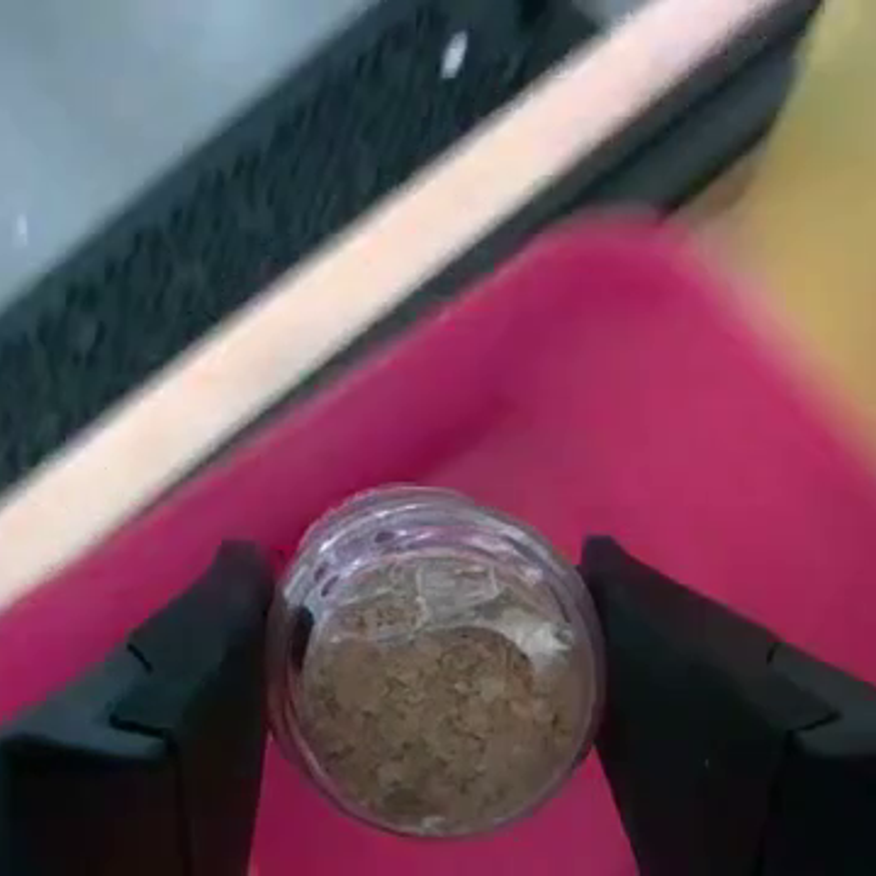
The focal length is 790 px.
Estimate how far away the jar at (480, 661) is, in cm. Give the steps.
True size: about 3.5 cm
Edge pixels: (268, 661), (599, 661)
Size in pixels = 599 - 268 = 331 px
Distance from the camera = focal length * true size / size in pixels = 790 * 3.5 / 331 = 8.4 cm
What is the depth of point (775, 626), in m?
0.133
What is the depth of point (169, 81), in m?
1.229
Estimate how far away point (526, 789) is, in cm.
8.2
